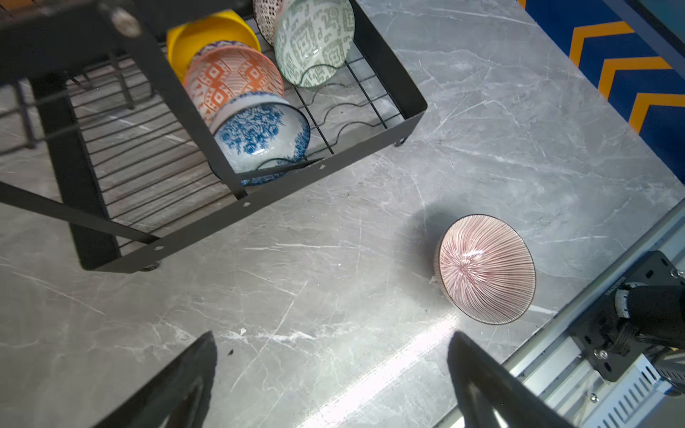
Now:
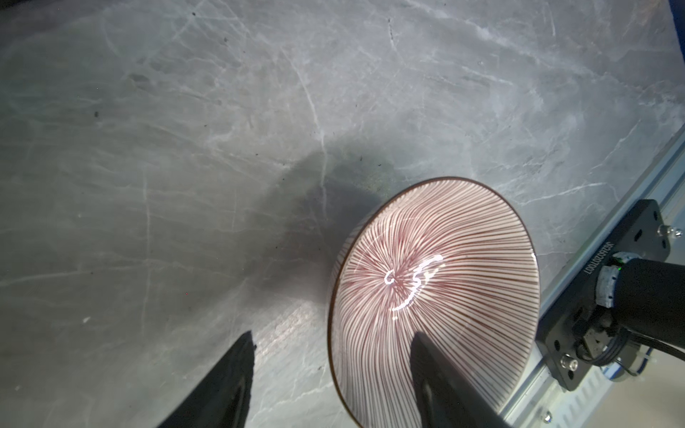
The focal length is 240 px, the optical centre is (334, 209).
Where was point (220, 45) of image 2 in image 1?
[385, 171]
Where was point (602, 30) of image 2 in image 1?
[580, 151]
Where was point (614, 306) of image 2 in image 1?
[630, 316]
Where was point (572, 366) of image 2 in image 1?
[602, 355]
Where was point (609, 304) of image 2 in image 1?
[626, 315]
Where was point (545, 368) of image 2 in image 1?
[586, 361]
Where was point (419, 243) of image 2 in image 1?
[474, 250]
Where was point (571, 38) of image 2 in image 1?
[557, 156]
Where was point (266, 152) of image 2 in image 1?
[401, 209]
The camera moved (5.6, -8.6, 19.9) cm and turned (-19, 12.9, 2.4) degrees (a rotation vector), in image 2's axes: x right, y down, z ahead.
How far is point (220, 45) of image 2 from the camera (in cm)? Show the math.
Same point in image 1: (385, 171)
Lens distortion: small, but non-square pixels can throw off triangulation
Depth by eye ≈ 12.9 cm
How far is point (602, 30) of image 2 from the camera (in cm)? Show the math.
Same point in image 1: (580, 151)
Lens distortion: small, but non-square pixels can throw off triangulation
Depth by eye ≈ 22.7 cm
